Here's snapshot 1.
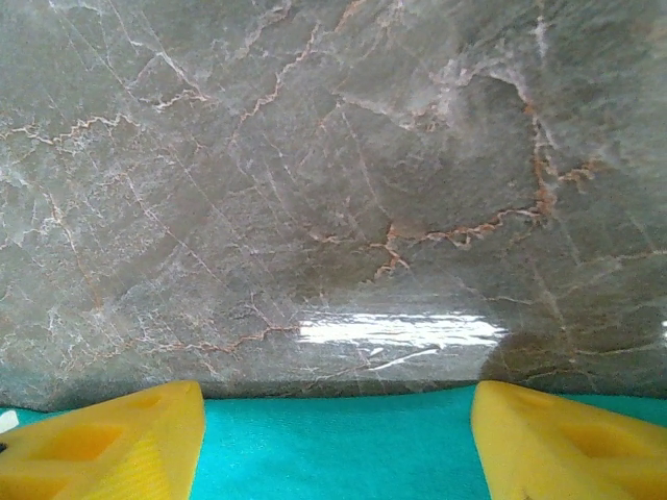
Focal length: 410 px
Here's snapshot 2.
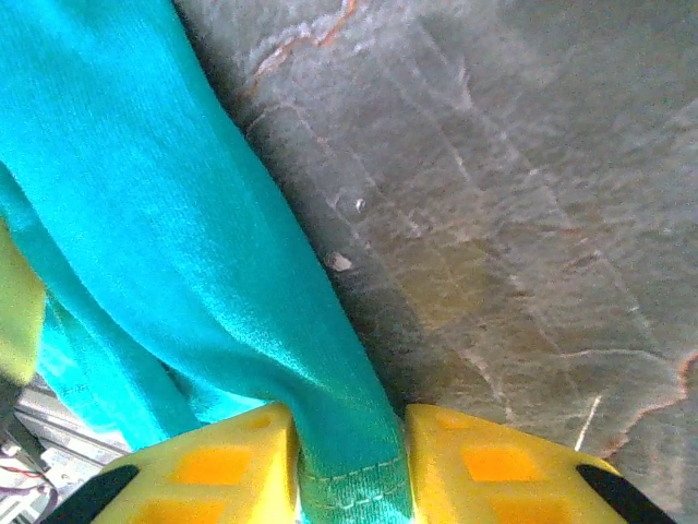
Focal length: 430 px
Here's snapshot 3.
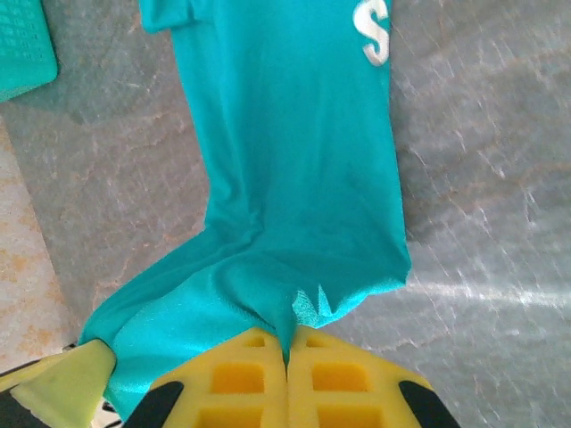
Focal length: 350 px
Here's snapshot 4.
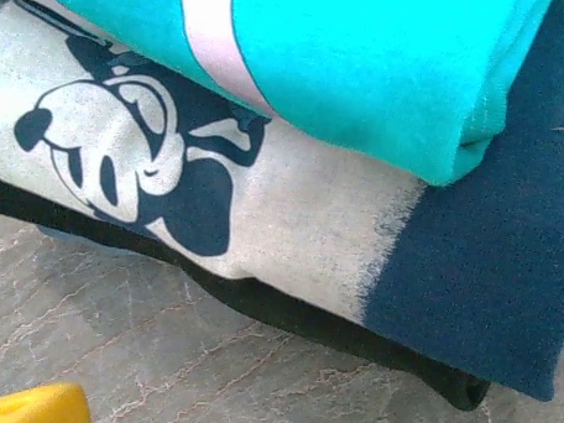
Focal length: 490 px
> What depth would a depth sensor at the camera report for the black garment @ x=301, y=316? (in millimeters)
146 mm.
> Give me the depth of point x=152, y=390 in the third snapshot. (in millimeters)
61 mm.
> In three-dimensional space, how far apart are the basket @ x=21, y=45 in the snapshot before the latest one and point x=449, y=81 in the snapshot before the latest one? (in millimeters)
416 mm.
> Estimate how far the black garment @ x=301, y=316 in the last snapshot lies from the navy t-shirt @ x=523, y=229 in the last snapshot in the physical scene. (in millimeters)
74 mm.
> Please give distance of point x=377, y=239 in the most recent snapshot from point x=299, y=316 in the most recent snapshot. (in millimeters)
50 mm.
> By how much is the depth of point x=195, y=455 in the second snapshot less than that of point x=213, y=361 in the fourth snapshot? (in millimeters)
113 mm.
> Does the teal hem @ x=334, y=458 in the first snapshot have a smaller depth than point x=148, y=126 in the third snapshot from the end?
Nope.
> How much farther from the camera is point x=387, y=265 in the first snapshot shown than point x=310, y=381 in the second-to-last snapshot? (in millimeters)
25 mm.
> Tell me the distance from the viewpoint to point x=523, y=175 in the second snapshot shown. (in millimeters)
54 mm.
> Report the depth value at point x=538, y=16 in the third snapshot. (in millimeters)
161 mm.
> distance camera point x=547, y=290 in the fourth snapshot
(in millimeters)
89 mm.
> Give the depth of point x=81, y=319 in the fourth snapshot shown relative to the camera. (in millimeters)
211 mm.
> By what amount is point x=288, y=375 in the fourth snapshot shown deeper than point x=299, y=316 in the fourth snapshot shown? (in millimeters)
26 mm.
